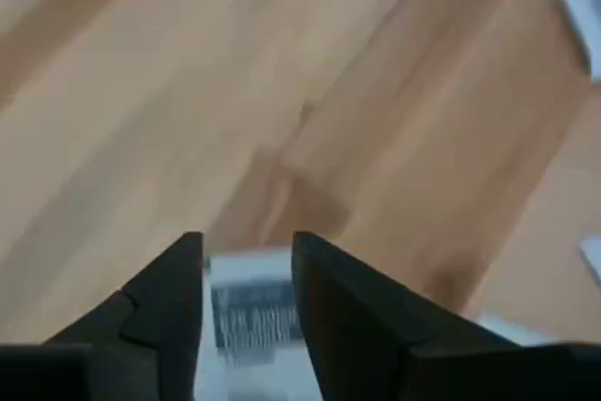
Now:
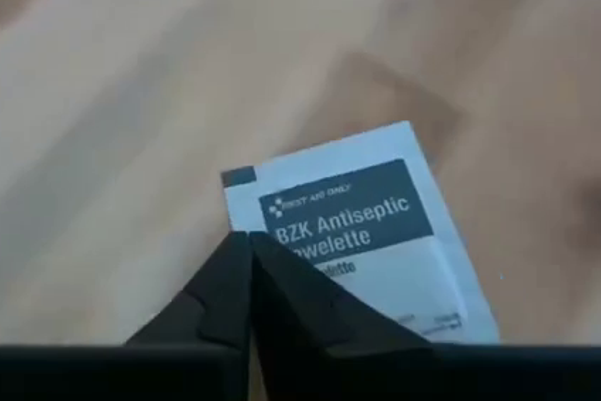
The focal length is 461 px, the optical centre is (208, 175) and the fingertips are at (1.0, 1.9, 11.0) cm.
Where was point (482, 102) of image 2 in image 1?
[366, 200]
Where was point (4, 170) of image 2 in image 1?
out of view
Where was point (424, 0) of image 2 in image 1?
[330, 105]
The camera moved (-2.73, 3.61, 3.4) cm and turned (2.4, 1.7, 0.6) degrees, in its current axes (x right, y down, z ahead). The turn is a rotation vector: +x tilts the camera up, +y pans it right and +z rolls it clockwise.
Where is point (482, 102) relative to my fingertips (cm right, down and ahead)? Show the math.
In image 1: (366, 200)
Lens distortion: small
With the camera's turn undone = (366, 200) rotated by (-2.4, -1.7, -0.6) degrees = (352, 218)
Disparity in x = 352 - 482 = -130 px
Pixels from centre = 352 - 208 = 144 px
Depth = (focal length * move right - pixels from centre * move ahead) / disparity = (461 * (-2.73) - 144 * 3.4) / (-130) = (-1258.53 - 489.6) / (-130) = -1748.13 / (-130) = 13.4 cm
Right of the camera = (x - centre x) * depth / focal length = (482 - 208) * 13.4 / 461 = 8.0 cm
Down from the camera = (y - centre y) * depth / focal length = (102 - 175) * 13.4 / 461 = -2.1 cm
From the fingertips = (right, down, depth) - fingertips = (8.0, -2.1, 13.4) - (1.0, 1.9, 11.0) = (7.0, -4.0, 2.4) cm
Would closing now pinch that exact spot? no
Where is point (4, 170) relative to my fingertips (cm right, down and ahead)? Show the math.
In image 1: out of view, so can't triangulate
Estimated depth ≈ 12.6 cm
Right of the camera = (x - centre x) * depth / focal length = (4 - 208) * 12.6 / 461 = -5.6 cm
Down from the camera = (y - centre y) * depth / focal length = (170 - 175) * 12.6 / 461 = -0.1 cm
From the fingertips = (right, down, depth) - fingertips = (-5.6, -0.1, 12.6) - (1.0, 1.9, 11.0) = (-6.6, -2.0, 1.6) cm
Would closing now pinch that exact spot? no
